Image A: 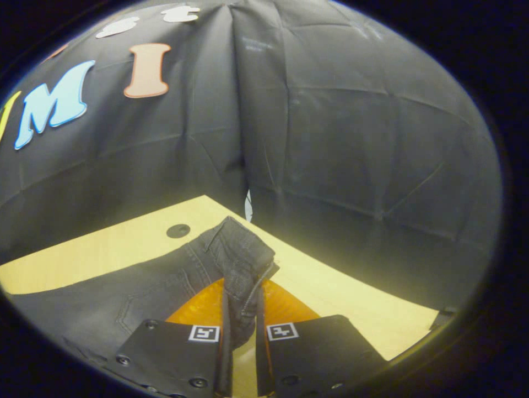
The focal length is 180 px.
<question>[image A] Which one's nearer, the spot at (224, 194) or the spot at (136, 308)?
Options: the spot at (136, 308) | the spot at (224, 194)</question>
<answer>the spot at (136, 308)</answer>
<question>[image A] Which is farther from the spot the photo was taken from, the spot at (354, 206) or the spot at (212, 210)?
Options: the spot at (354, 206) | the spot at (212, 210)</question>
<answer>the spot at (354, 206)</answer>
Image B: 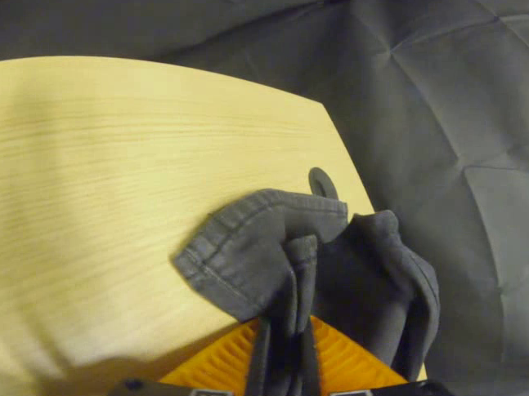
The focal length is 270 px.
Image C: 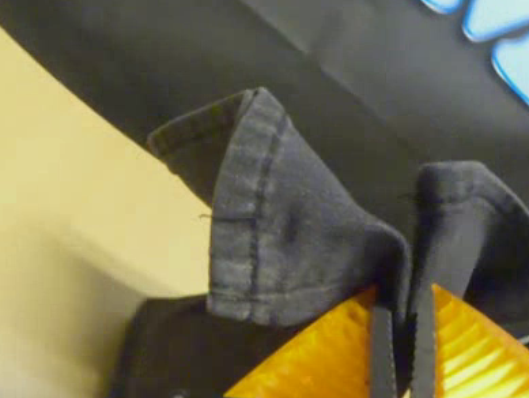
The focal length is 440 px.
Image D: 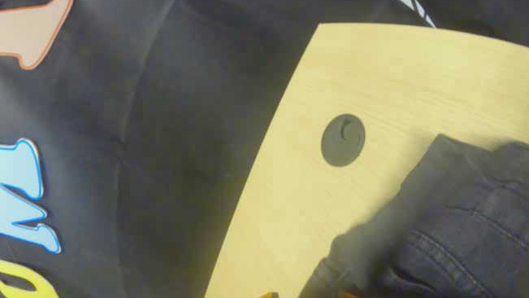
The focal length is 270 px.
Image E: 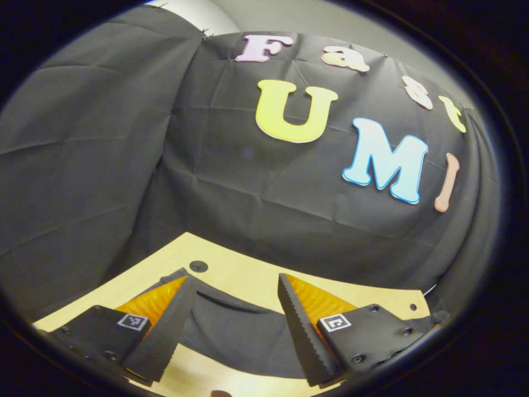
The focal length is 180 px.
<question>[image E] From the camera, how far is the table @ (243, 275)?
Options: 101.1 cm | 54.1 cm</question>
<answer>54.1 cm</answer>
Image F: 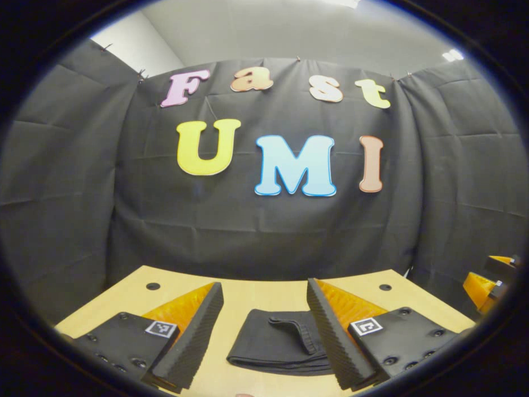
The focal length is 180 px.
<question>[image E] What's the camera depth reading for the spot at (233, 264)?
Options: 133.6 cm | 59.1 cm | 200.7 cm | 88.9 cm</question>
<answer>59.1 cm</answer>
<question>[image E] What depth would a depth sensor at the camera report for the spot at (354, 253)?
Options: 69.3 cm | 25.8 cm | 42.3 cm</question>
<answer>69.3 cm</answer>
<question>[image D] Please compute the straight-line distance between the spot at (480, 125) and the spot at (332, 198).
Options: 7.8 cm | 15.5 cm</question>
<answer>15.5 cm</answer>
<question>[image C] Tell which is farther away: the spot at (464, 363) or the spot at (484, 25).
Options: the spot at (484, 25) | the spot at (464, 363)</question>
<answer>the spot at (484, 25)</answer>
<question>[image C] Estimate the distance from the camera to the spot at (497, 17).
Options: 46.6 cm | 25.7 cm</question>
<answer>46.6 cm</answer>
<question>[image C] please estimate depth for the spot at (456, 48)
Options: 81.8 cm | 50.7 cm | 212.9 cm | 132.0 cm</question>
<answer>50.7 cm</answer>
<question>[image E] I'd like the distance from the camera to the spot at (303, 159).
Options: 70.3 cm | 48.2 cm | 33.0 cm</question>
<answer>70.3 cm</answer>
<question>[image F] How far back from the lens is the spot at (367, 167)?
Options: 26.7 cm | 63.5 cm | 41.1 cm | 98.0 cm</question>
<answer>63.5 cm</answer>
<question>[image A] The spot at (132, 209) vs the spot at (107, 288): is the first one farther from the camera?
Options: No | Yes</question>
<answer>Yes</answer>
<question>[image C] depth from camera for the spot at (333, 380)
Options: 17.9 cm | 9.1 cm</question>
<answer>9.1 cm</answer>
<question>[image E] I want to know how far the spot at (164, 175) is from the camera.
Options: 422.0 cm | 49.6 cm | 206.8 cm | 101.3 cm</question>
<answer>101.3 cm</answer>
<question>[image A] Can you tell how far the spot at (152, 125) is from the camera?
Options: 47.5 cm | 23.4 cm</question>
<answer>47.5 cm</answer>
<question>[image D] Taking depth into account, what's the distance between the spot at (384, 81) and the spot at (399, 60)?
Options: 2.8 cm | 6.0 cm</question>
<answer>2.8 cm</answer>
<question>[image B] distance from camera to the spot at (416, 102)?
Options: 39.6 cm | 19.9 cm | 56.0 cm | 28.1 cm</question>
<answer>56.0 cm</answer>
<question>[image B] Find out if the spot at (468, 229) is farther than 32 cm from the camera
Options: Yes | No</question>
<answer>Yes</answer>
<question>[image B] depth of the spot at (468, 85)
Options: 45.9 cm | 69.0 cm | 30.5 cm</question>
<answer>45.9 cm</answer>
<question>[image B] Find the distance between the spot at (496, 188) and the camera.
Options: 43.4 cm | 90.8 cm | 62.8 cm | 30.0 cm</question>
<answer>43.4 cm</answer>
